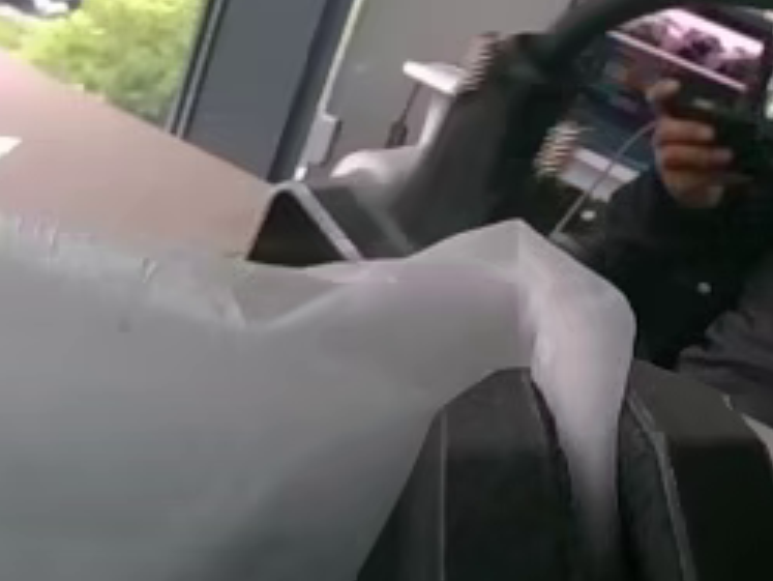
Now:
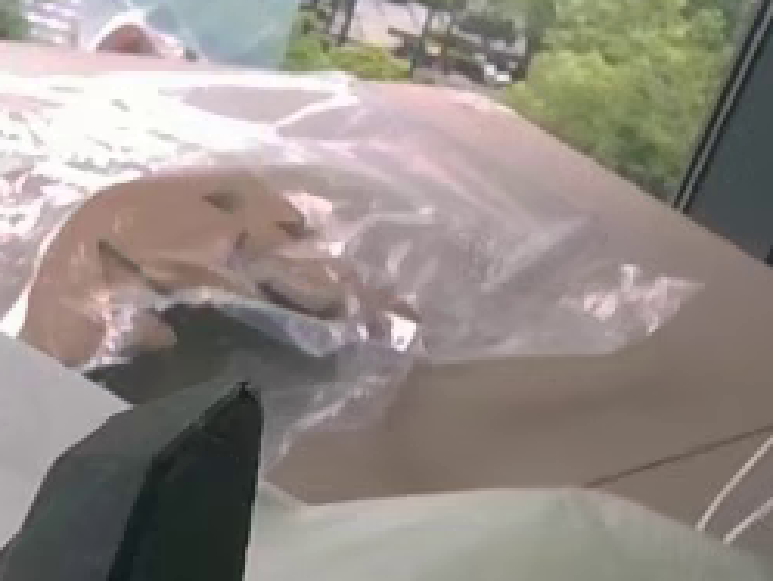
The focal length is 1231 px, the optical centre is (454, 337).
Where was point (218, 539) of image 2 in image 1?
on the gripper
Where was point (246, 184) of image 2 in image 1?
out of view
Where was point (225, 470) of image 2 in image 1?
on the gripper
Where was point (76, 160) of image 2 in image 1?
out of view
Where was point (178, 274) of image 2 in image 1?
out of view
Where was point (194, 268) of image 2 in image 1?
out of view
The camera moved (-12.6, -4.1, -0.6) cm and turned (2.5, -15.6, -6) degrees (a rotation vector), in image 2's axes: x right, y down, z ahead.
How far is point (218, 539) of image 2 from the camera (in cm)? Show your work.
In image 1: it moves with the camera, so can't triangulate
Depth ≈ 8.8 cm
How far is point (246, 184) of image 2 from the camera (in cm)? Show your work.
In image 1: out of view, so can't triangulate
Depth ≈ 43.5 cm
